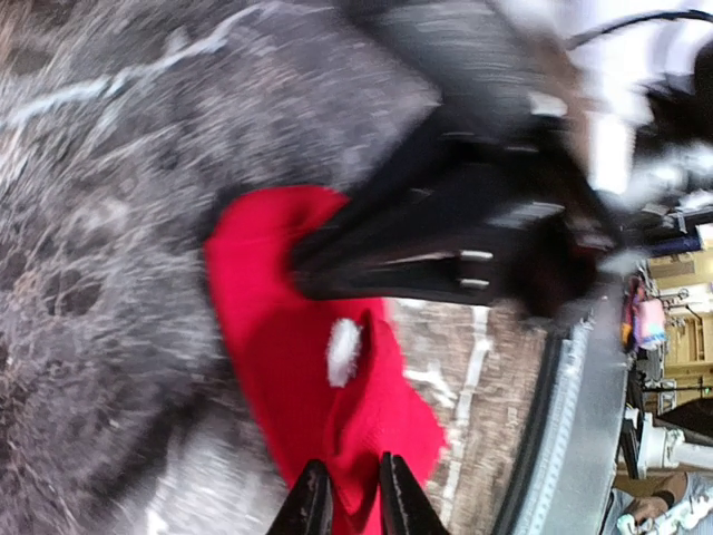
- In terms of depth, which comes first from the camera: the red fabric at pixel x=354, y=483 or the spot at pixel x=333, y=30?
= red fabric at pixel x=354, y=483
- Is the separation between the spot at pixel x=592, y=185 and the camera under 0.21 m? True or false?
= True.
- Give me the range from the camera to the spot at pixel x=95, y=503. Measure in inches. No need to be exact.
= 3
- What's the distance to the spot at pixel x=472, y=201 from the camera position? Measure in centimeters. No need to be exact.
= 10
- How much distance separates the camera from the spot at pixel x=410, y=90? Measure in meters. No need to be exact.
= 0.22
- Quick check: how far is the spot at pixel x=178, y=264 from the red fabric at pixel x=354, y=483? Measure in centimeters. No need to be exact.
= 9
